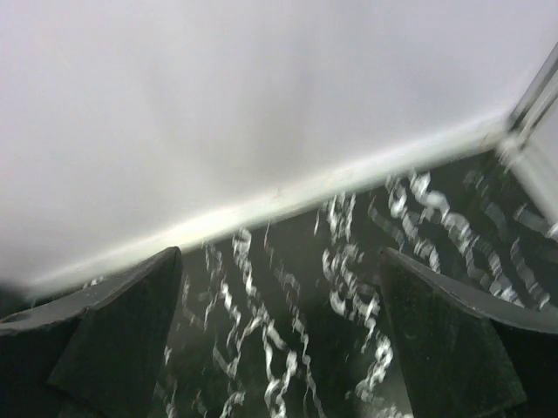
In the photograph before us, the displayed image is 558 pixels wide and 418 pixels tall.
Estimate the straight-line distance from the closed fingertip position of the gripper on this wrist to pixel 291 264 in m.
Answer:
0.300

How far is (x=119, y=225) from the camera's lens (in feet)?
1.439

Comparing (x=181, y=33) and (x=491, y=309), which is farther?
(x=181, y=33)

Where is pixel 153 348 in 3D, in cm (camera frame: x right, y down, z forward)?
(-4.4, 4.7, 11.7)

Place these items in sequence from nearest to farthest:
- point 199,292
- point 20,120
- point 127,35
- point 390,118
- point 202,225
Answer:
point 127,35 → point 20,120 → point 390,118 → point 199,292 → point 202,225

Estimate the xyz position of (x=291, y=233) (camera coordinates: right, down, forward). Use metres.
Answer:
(0.012, 0.028, 0.462)

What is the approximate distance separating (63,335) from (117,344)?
0.081 ft

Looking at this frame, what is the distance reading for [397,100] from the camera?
1.271 feet

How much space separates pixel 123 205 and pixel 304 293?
0.244 metres

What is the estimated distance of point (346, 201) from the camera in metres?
0.465

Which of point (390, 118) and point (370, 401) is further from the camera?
point (390, 118)

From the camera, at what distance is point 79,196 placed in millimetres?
366

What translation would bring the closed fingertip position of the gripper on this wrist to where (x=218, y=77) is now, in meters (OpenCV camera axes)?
(-0.053, -0.134, 0.140)

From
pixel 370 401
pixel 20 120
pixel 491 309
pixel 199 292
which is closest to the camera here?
pixel 491 309

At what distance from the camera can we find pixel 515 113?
0.474 meters

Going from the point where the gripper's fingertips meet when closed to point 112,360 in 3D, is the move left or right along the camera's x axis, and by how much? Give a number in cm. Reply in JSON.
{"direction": "left", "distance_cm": 4.3}

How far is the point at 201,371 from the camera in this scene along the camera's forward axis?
414mm

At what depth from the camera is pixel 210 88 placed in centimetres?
29.6

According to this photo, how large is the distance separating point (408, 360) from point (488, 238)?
1.176ft

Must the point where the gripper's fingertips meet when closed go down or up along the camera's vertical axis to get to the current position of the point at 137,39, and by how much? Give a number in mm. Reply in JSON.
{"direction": "up", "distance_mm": 142}

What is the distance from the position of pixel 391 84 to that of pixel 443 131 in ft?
0.496

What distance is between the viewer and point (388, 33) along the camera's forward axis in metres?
0.301

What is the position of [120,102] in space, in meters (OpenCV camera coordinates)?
(-0.134, -0.091, 0.280)

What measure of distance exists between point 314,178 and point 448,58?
21.2 cm

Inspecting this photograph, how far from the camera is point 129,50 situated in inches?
9.62

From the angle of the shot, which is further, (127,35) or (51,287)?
(51,287)
